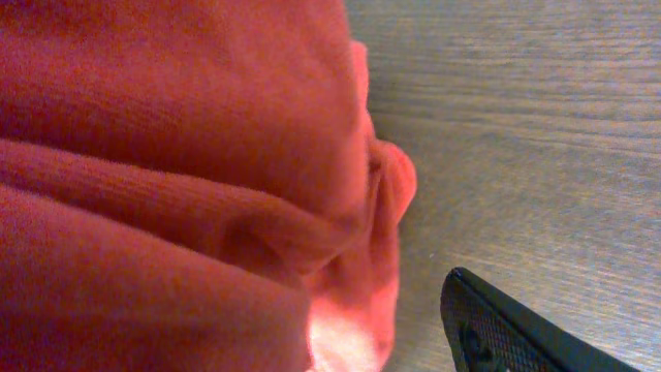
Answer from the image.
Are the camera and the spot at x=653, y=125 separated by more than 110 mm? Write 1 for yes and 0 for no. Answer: 1
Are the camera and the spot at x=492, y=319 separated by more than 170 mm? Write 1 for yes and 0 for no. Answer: 0
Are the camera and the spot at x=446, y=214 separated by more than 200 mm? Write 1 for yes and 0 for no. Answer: 0
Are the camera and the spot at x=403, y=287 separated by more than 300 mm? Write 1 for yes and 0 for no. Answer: 0
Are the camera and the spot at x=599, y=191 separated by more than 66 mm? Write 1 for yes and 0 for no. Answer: 1
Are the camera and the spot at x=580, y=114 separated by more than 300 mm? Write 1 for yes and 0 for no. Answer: 0
